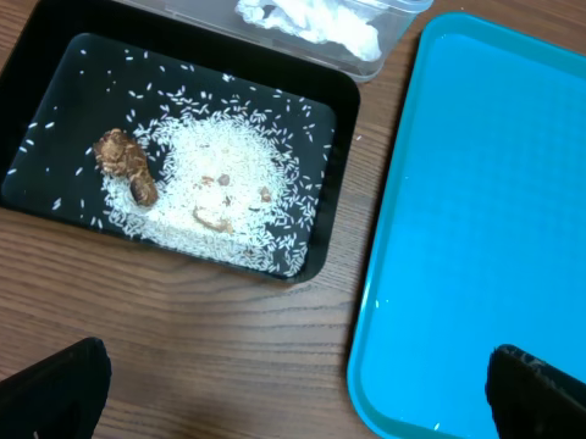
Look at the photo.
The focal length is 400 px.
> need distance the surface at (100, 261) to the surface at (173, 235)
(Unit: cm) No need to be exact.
6 cm
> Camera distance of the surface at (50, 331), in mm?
296 mm
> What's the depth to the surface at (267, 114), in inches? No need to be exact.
14 in
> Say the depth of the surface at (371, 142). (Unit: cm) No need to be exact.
37 cm
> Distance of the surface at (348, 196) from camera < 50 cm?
Yes
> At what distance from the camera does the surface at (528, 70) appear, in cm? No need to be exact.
42 cm
